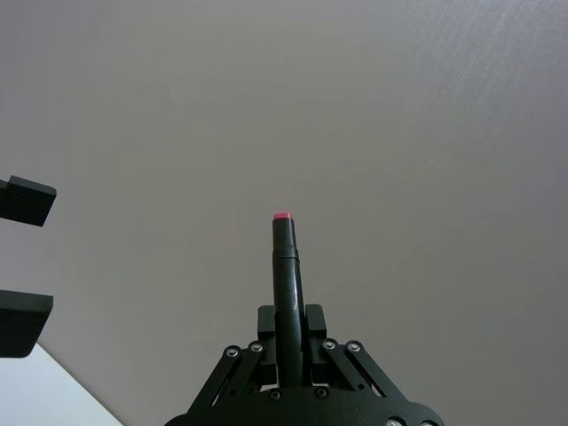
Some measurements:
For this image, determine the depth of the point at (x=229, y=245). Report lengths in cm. Roughly 30.3 centimeters
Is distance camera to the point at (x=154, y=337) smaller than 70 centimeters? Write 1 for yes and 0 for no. 1
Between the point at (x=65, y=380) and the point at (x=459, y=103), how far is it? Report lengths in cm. Roughly 41.0 centimeters
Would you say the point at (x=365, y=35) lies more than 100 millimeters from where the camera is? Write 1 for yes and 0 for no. 1
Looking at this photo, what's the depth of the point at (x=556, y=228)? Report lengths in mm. Roughly 226 millimeters
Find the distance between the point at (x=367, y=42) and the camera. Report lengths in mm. Roughly 291 millimeters
